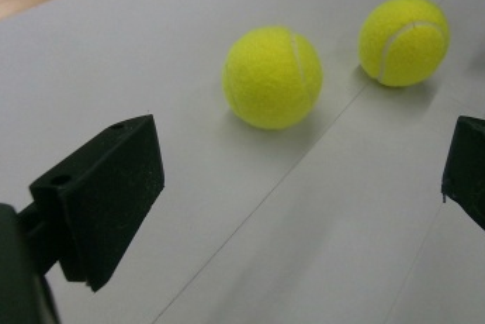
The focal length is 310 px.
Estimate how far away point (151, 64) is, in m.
0.254
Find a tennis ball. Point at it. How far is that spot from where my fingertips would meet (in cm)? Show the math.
Where the fingertips would meet: at (297, 141), depth ≈ 10.8 cm
Tennis ball: at (272, 75), depth ≈ 17.5 cm
Forward = object depth - fingertip depth = 17.5 - 10.8 = 6.7 cm
Right of the fingertips ≈ -1.1 cm
Down from the fingertips ≈ -4.1 cm
Total distance = √(forward² + right² + down²) = √(6.7² + (-1.1)² + (-4.1)²) = 7.9 cm
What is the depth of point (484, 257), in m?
0.177
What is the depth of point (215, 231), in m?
0.175
